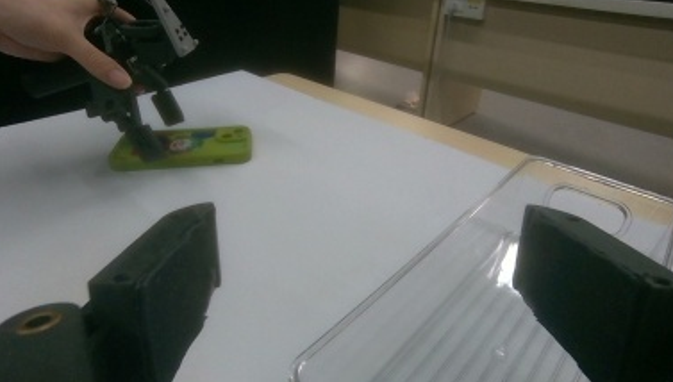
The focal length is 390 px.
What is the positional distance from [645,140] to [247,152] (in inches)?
93.63

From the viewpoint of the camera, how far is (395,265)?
0.991 feet

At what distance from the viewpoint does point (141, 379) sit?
6.4 cm

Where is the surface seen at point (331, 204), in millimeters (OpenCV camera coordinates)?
(-5, 13, 370)

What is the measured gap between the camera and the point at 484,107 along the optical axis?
7.687ft

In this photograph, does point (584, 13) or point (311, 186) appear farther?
point (584, 13)

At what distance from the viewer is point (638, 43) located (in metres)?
1.28

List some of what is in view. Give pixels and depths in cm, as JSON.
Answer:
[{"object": "case", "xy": [195, 147], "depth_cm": 42.7}, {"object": "tray", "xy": [473, 297], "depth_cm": 27.6}]

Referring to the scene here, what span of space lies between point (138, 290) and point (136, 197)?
34.9cm

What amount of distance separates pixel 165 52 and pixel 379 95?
219.9 cm

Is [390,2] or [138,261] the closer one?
[138,261]

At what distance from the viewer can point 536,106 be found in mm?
2395

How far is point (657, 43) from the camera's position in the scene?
4.098 ft

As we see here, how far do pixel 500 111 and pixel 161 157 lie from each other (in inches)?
90.04

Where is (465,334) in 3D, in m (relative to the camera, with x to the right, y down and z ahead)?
(0.083, 0.093, 0.248)

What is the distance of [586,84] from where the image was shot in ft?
4.66

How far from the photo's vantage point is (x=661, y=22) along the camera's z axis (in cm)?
122.5

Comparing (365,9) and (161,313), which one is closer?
(161,313)
